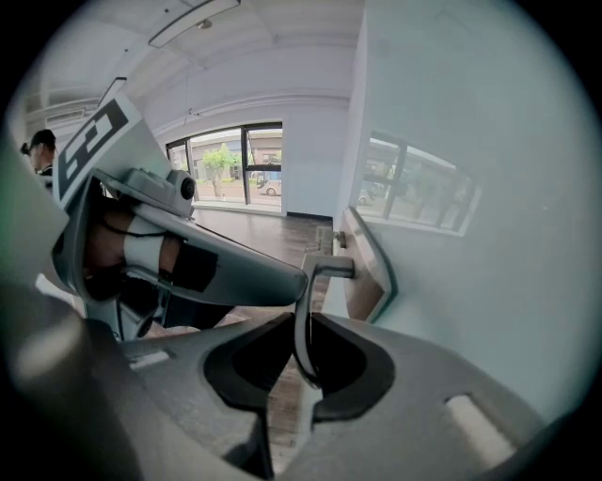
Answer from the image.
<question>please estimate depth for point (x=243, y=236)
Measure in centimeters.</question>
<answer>Approx. 207.3 centimeters.</answer>
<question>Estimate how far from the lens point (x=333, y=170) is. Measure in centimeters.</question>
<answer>Approx. 208.7 centimeters.</answer>
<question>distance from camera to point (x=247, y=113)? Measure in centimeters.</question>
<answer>Approx. 182.6 centimeters.</answer>
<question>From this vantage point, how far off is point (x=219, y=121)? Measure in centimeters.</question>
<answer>Approx. 194.3 centimeters.</answer>
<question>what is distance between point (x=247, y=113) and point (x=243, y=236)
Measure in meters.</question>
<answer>Approx. 2.092 meters.</answer>
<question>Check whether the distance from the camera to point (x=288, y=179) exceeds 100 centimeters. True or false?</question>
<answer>True.</answer>
